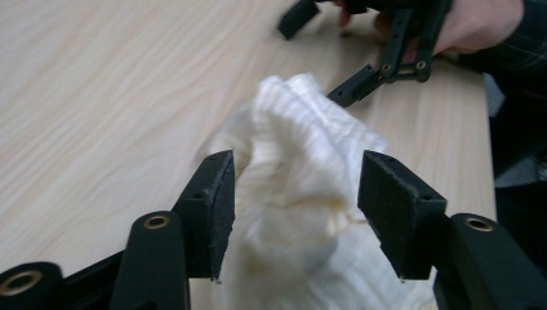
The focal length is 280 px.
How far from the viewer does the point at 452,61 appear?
306 mm

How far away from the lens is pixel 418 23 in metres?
0.20

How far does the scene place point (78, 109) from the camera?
7.39 inches

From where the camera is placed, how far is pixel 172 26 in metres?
0.25

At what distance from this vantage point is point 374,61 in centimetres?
27.8

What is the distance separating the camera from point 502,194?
291 millimetres

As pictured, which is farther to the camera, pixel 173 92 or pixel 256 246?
pixel 173 92

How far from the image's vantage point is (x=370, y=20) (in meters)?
0.32

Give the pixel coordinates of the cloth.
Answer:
(302, 149)

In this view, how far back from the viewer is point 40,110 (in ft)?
0.60

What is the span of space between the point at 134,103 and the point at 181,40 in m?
0.08

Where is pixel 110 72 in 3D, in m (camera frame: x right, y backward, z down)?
(-0.122, -0.209, -0.061)

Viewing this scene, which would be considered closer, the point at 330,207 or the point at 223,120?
the point at 330,207

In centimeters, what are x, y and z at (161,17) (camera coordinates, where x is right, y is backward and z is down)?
(-10.0, -25.2, -12.4)

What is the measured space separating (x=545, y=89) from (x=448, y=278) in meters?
0.33

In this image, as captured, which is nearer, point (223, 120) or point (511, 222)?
point (223, 120)

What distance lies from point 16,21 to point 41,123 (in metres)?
0.11
